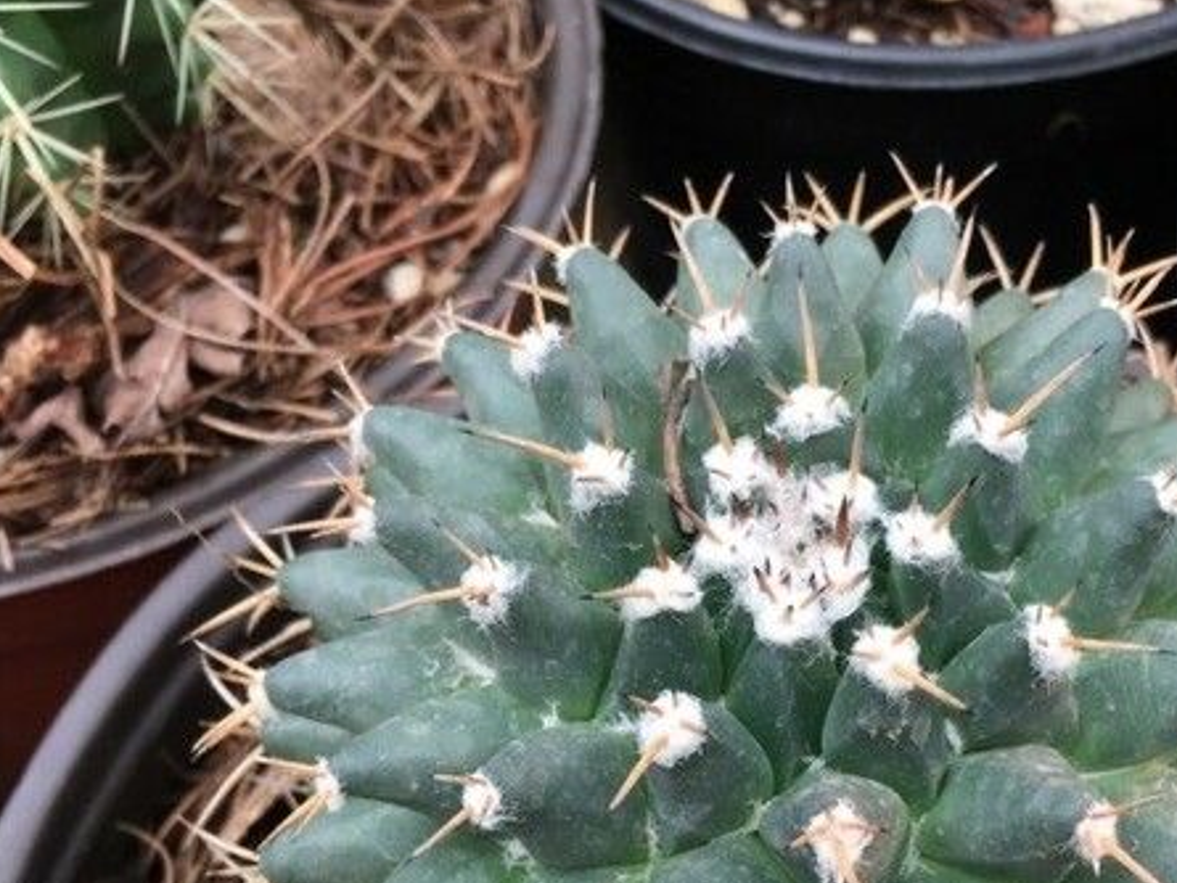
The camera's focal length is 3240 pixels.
What's the camera's distance to the dead leaf fragment at pixel 173,360?
Answer:
39.5 cm
Estimate the camera's range to the cactus crown at pixel 818,760.
Answer:
29.6 cm
Has the small pebble at pixel 1096,3 got more than 31 cm of space between it and the camera?
Answer:
yes
Of the two, the point at 474,688 and the point at 38,828, which one is farther back?
Answer:
the point at 38,828
How far is the point at 408,270 from me, looking through this camera?
Answer:
41.0 cm
From the camera, how far is the point at 72,754?
Answer:
36.4 cm
Distance of the point at 408,270 relative to the point at 72,754?
Answer:
8.3 cm
I need the actual distance from the dead leaf fragment at pixel 173,360 to the small pebble at pixel 1096,3, not the on-screen one.
Answer:
15.2 cm
